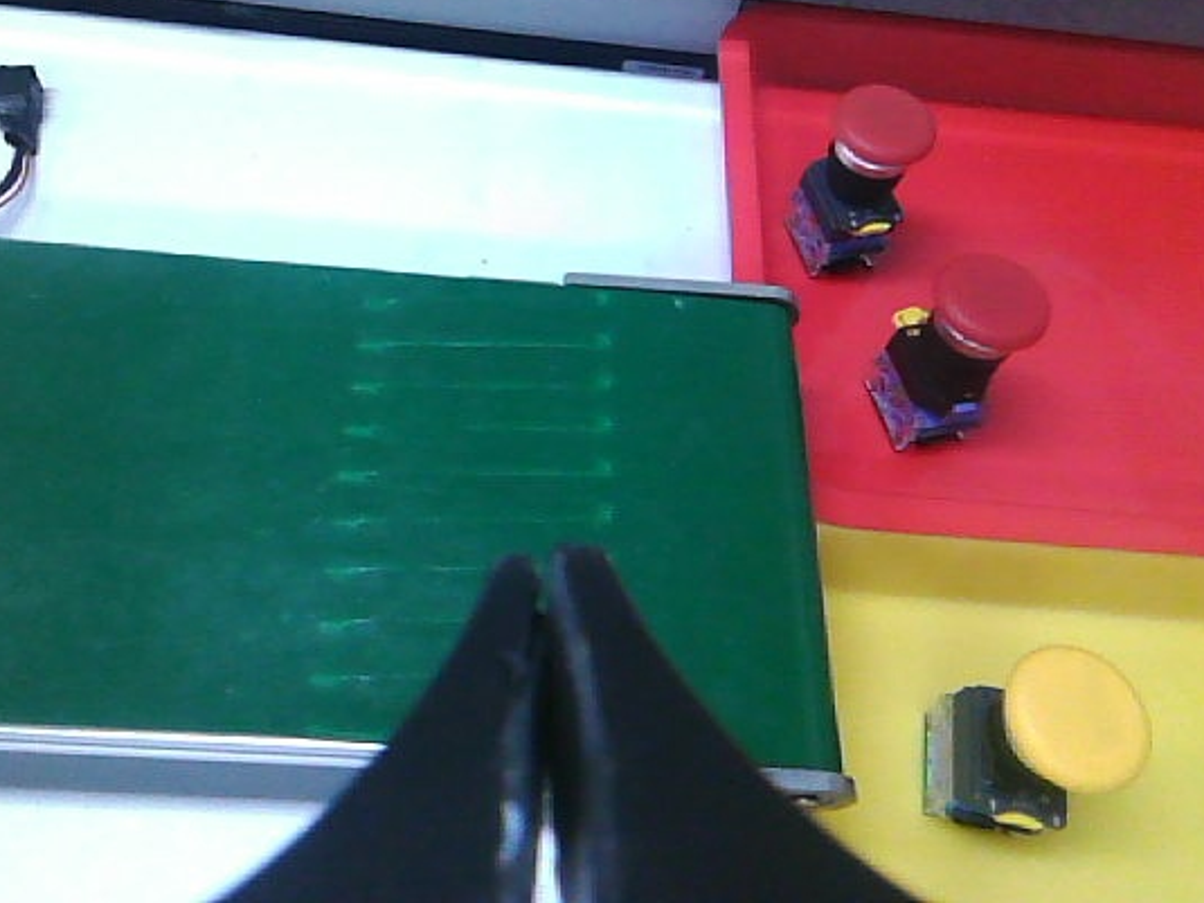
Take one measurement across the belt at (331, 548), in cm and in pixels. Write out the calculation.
Actual size ≈ 14.3 cm
Edge pixels: (321, 737), (346, 271)
Size in the image = √((346 - 321)² + (737 - 271)²) = 467 px
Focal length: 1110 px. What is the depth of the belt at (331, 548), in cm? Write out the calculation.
Depth = focal length · actual size / size in the image = 1110 · 14.3 / 467 = 34.0 cm
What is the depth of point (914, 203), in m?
0.490
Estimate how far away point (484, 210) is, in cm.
46.7
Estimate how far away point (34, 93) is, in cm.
46.5
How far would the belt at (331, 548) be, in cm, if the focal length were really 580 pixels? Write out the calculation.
Depth = focal length · actual size / size in the image = 580 · 14.3 / 467 = 17.8 cm
